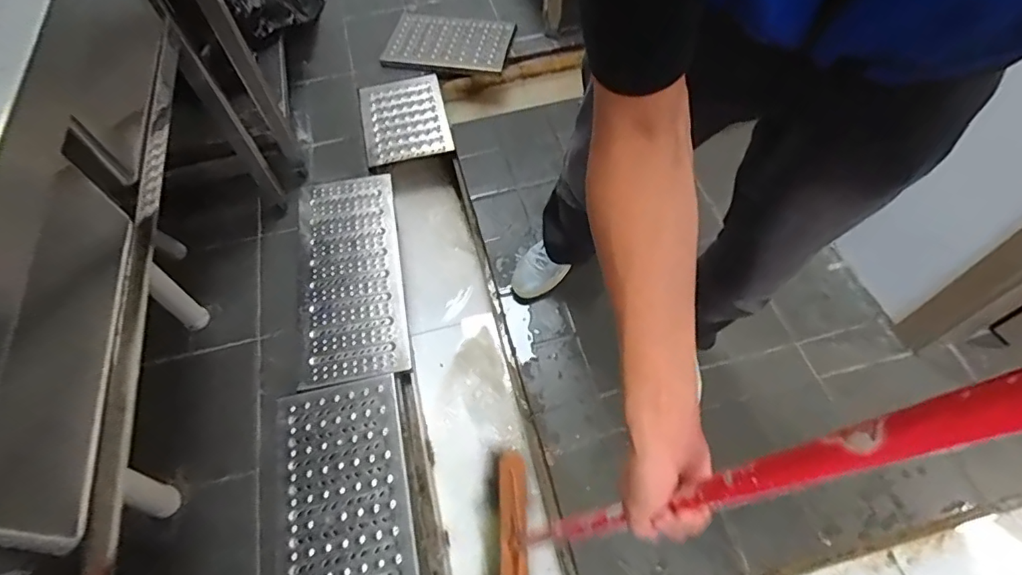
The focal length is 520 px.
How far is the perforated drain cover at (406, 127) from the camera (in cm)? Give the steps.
Edge pixels: (363, 135), (448, 117)
Physical size: about 24.2 cm
Size in pixels = sqrt((448 - 363)^2 + (135 - 117)^2) = 87 px
Distance = focal length * physical size / size in pixels = 520 * 24.2 / 87 = 144.6 cm
